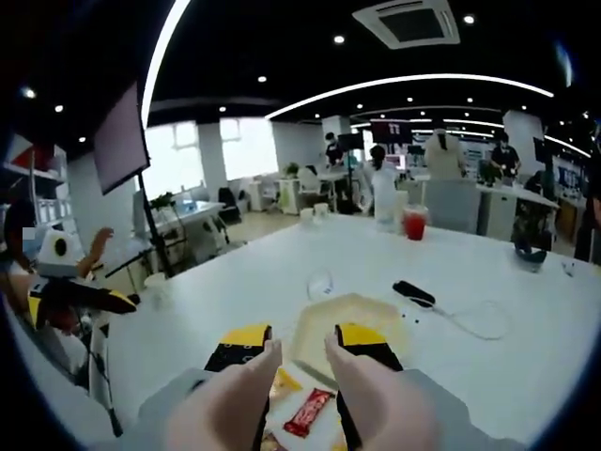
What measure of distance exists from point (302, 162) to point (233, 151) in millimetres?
2465

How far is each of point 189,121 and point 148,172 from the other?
1571 mm

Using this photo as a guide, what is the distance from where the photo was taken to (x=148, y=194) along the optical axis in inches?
134.18

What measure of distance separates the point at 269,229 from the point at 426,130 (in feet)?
20.418

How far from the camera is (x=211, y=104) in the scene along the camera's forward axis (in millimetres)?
3296

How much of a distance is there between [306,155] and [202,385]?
693.7 cm

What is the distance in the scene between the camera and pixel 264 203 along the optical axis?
481.3 cm

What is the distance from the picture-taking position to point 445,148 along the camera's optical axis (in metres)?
1.581

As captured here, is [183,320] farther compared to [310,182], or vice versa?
[310,182]

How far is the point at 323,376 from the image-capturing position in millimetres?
262

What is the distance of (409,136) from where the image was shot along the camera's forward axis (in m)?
2.313

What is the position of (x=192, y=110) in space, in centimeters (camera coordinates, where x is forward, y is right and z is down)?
(358.3, -269.5, -296.7)

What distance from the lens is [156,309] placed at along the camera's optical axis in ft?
1.440

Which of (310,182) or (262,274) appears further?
(310,182)

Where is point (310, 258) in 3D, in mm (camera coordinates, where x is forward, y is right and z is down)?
(668, 21, 88)

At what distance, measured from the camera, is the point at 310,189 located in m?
3.613

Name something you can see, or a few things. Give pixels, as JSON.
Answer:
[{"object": "red bar", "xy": [309, 412]}]

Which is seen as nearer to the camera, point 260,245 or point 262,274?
point 262,274
